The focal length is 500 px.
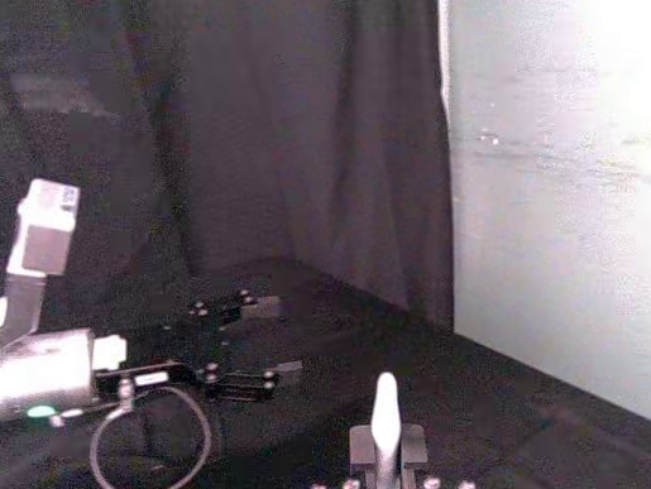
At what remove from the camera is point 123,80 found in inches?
28.67

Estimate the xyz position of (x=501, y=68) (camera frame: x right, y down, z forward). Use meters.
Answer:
(0.281, -0.282, 0.786)

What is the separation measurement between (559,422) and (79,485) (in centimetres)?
42.5

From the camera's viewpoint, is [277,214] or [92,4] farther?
[277,214]

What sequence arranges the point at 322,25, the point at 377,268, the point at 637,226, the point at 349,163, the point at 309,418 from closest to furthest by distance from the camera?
the point at 309,418 < the point at 637,226 < the point at 322,25 < the point at 349,163 < the point at 377,268

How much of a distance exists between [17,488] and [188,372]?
208 mm

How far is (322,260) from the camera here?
94.2cm

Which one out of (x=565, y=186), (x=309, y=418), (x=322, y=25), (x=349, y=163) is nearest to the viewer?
(x=309, y=418)

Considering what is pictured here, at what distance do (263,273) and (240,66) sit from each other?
0.334 m

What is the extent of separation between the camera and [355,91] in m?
0.849

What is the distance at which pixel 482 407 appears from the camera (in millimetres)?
473

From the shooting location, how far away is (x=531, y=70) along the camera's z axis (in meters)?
0.745

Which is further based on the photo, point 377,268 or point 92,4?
point 377,268

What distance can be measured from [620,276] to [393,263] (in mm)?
398

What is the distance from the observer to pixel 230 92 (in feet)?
2.613

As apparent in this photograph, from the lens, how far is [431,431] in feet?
1.501

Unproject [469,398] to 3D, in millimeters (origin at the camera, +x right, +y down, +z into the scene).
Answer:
(144, 154, 487)

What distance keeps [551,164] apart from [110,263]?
70.7 centimetres

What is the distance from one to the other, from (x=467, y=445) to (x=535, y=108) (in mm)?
545

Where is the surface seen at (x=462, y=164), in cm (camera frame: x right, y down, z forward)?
(25.0, -14.6, 90.1)

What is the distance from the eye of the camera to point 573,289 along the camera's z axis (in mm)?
784

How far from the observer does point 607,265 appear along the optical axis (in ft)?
2.381

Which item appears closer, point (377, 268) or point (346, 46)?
point (346, 46)
